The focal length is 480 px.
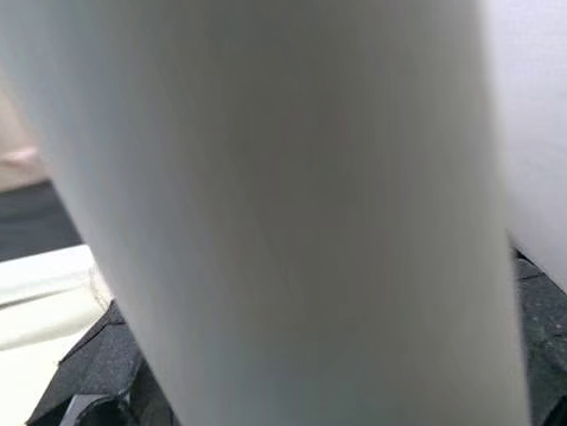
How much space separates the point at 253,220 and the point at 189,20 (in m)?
0.02

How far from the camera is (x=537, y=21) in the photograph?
0.29m

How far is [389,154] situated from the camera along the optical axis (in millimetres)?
46

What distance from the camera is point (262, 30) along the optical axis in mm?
41

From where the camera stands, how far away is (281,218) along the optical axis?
47mm

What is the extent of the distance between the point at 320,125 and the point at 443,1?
17 mm

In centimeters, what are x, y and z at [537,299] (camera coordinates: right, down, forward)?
(3.7, 1.3, 6.9)

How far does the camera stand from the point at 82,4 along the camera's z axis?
0.04 m

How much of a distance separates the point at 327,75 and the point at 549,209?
1.117 ft

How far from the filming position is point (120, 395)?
61 millimetres

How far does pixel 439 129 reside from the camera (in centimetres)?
4.7

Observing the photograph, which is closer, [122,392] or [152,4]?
[152,4]

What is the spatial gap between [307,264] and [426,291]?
0.045 feet

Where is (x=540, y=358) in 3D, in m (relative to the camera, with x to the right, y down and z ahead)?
(0.034, 0.019, 0.063)

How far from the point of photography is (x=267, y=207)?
0.05 metres

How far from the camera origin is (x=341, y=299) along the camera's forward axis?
0.167 feet

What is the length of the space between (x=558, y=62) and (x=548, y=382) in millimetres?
280

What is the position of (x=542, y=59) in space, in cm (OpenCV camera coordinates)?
(16.3, -9.6, 29.6)
